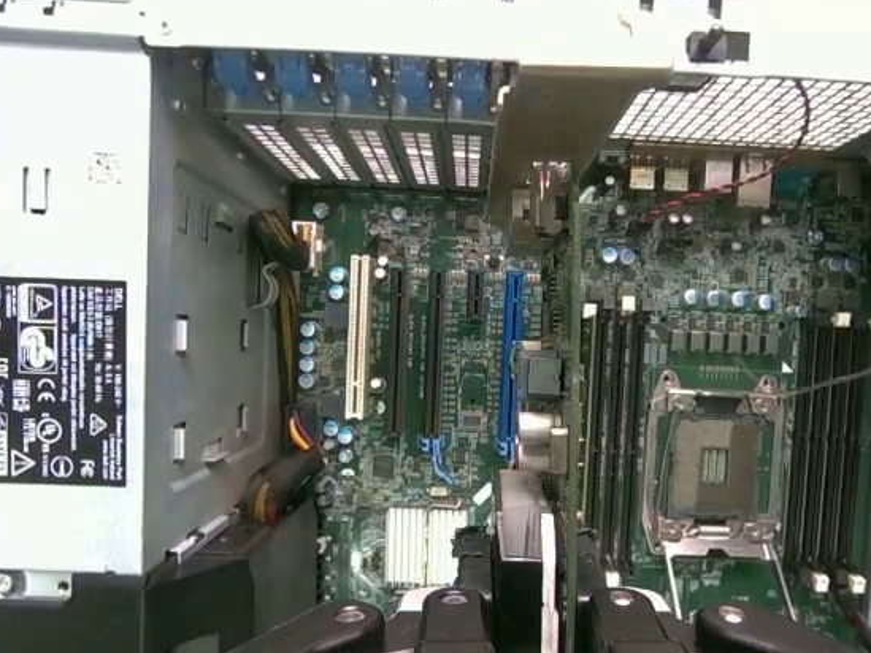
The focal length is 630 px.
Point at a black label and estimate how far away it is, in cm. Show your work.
Position in the image: (53, 381)
Edge pixels: (54, 279), (54, 484)
Apparent span = 484 − 279 = 205 px
Actual span ≈ 6.4 cm
Distance from the camera = focal length × actual span ÷ apparent span = 630 × 6.4 ÷ 205 = 19.7 cm
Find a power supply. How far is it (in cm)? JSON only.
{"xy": [64, 284], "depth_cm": 19.0}
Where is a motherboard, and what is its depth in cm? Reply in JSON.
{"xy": [459, 378], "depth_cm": 34.0}
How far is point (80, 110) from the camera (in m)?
0.19
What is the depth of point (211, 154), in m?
0.23
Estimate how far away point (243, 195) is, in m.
0.27
